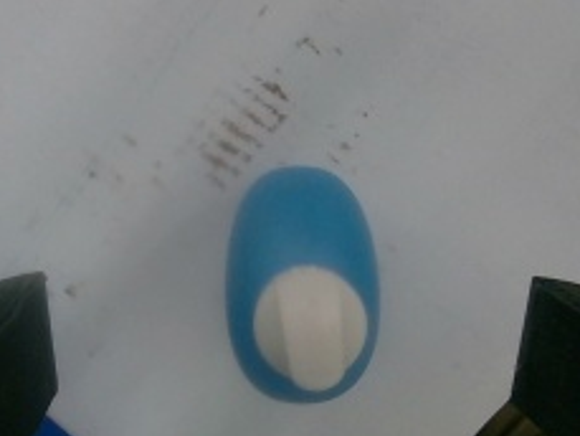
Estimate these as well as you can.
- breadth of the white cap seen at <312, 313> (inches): 1.3
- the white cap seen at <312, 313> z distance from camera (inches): 6.1
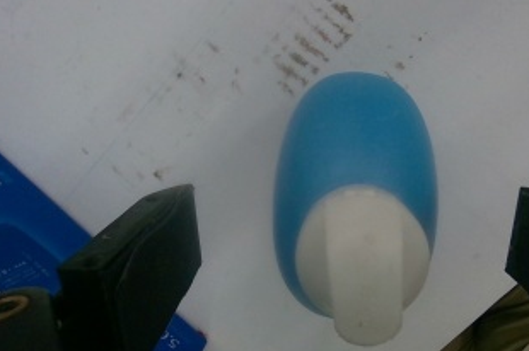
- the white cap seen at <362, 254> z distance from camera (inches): 3.3
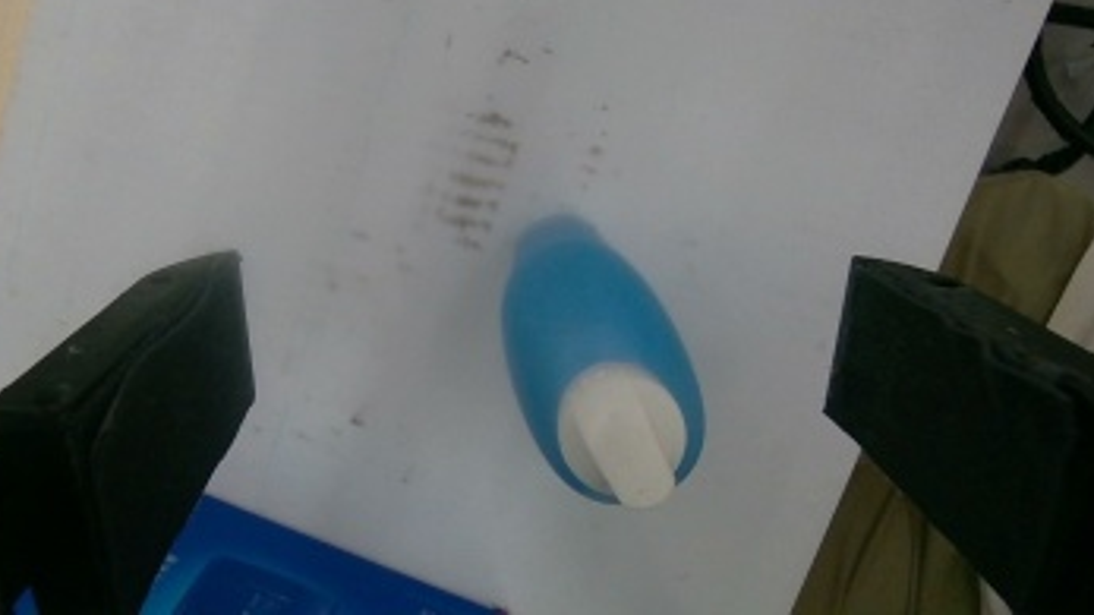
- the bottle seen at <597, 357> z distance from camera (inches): 7.6
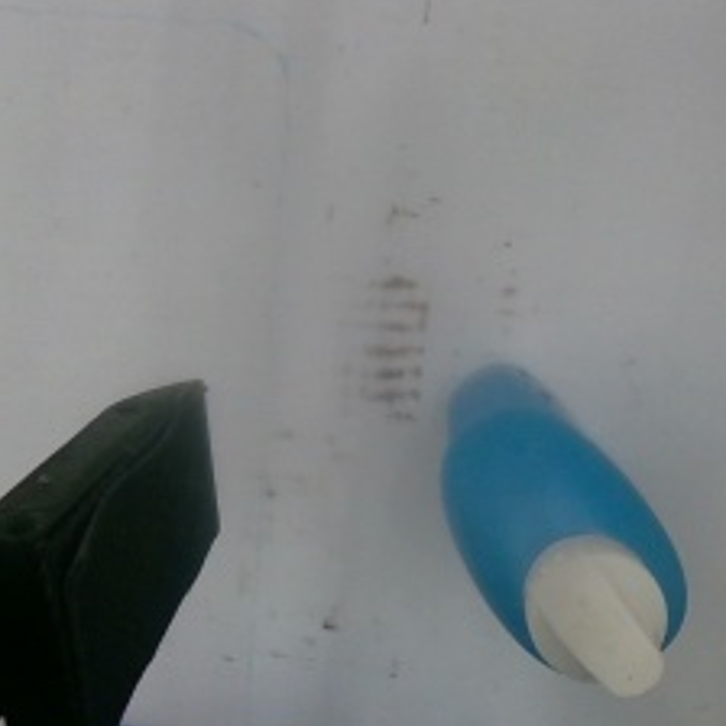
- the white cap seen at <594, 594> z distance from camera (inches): 6.4
